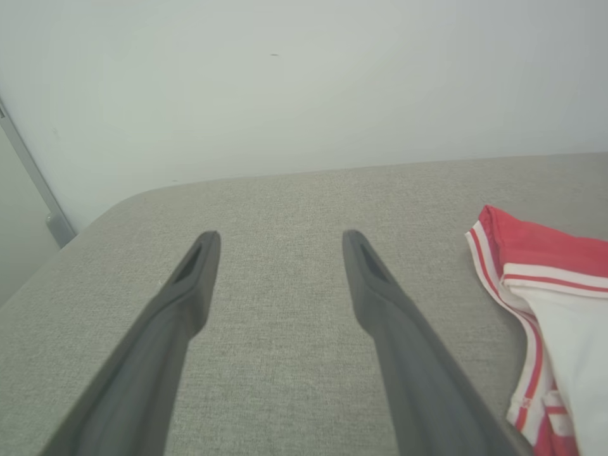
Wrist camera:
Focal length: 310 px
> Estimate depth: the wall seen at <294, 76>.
564 millimetres
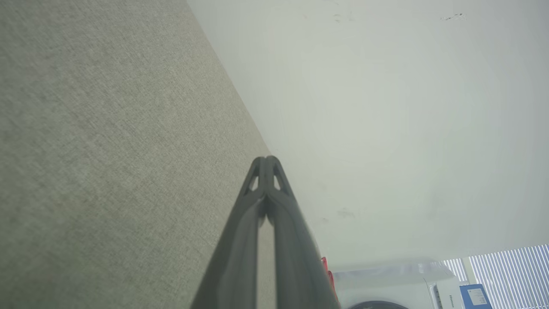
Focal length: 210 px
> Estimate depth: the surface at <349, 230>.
961 millimetres
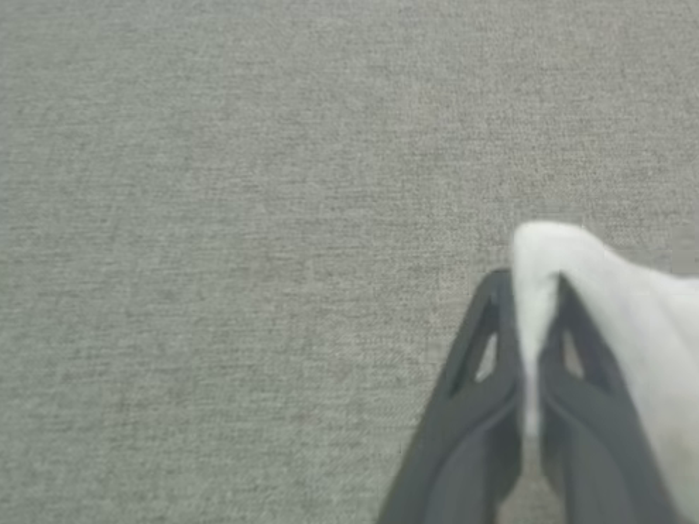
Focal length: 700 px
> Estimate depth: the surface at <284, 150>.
239 millimetres
